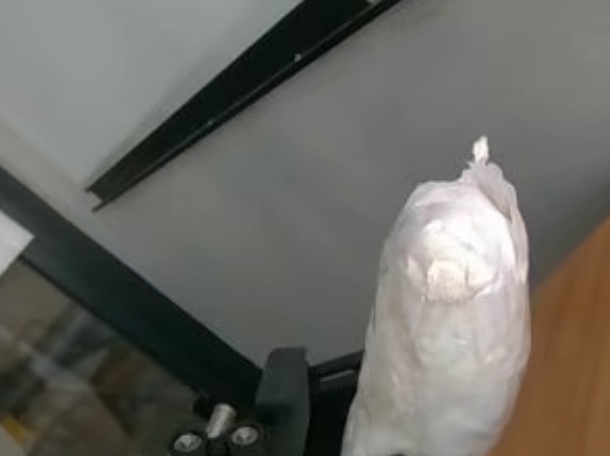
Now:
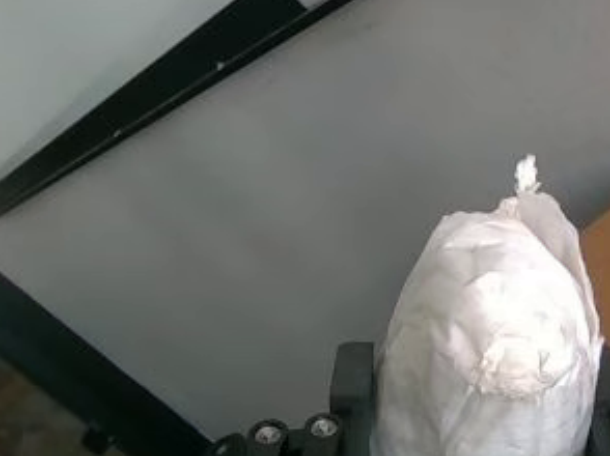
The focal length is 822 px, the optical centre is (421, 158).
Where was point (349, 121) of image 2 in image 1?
[416, 103]
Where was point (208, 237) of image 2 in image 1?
[297, 215]
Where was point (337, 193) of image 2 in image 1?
[410, 170]
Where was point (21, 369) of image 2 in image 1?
[136, 343]
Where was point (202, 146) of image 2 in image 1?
[286, 131]
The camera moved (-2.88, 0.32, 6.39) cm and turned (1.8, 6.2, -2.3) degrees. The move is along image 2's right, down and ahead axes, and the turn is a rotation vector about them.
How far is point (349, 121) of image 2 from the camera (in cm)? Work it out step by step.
In image 1: (416, 103)
Lens distortion: small
Without the rotation = (416, 103) rotated by (-1.8, -6.2, 2.3) degrees = (328, 127)
Disparity in x = 328 - 349 = -21 px
Pixels from centre = 328 - 421 = -93 px
Depth = (focal length × move right - pixels from centre × move ahead) / disparity = (822 × (-2.88) - (-93) × 6.39) / (-21) = (-2367.36 - (-594.27)) / (-21) = -1773.09 / (-21) = 84.4 cm
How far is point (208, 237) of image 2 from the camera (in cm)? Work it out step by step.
In image 1: (297, 215)
Lens distortion: small
Without the rotation = (297, 215) rotated by (-1.8, -6.2, 2.3) degrees = (201, 236)
Disparity in x = 201 - 208 = -7 px, too small to triangulate
Depth ≈ 126.5 cm
